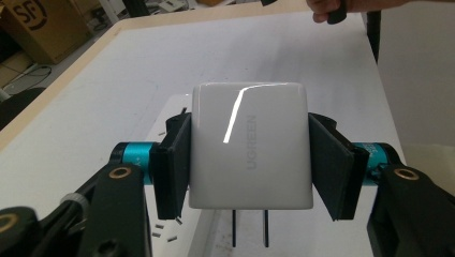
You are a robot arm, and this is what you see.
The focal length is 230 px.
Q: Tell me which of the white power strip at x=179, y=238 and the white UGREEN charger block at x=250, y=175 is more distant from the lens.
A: The white power strip.
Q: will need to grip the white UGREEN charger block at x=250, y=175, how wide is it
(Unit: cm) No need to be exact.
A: ~5 centimeters.
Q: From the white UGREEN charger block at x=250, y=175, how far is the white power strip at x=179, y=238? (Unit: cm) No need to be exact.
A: ~11 centimeters.
